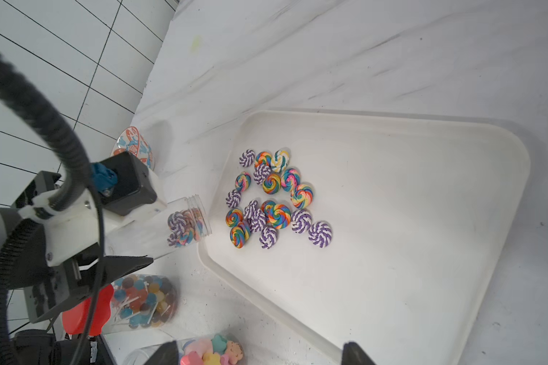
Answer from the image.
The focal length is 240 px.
Which direction in the camera image, left or right, would you advise sending the gripper so it ends up nearer the jar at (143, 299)?
Options: left | right

left

Suppose you stand behind the camera facing the same way. Which shoulder, left or right, is the jar farther from?
Options: right | left

right

When the white tray at (419, 186) is dragged toward the photo's centre, which side of it trails, right or left?
Options: right | left

right

